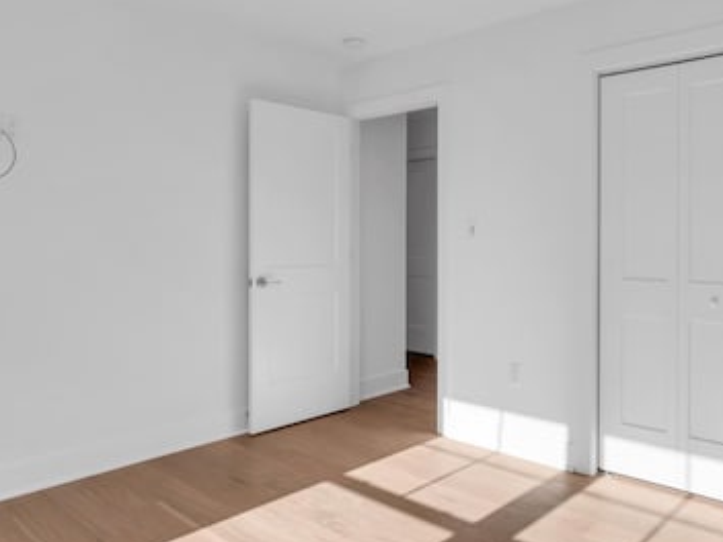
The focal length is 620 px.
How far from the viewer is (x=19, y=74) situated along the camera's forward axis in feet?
10.3

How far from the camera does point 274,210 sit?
4104mm

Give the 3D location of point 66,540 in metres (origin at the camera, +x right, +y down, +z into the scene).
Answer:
(-1.22, 1.12, 2.74)

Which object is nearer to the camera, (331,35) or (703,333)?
(703,333)

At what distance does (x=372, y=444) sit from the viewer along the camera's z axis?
153 inches

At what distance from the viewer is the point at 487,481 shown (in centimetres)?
330

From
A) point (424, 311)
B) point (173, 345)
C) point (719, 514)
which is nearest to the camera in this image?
point (719, 514)

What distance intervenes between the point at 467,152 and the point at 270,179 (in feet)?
4.20

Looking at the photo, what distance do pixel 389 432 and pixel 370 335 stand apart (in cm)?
104

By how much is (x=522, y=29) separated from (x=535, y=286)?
1500 millimetres

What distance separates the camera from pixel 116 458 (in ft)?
11.7

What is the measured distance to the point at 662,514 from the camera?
2.87 m

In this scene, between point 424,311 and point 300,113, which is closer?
point 300,113

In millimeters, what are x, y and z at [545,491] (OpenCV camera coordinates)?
(929, 1102, 3160)

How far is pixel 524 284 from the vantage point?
11.8 ft

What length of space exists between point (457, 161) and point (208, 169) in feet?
5.10

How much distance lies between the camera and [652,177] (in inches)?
123

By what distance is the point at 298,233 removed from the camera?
4.25 metres

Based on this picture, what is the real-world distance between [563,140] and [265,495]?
243 cm

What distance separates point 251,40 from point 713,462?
3.60 meters

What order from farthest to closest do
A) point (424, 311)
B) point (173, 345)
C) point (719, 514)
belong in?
1. point (424, 311)
2. point (173, 345)
3. point (719, 514)

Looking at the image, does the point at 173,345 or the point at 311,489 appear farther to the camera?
the point at 173,345

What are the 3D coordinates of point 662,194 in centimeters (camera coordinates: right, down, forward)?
(153, -40, 309)
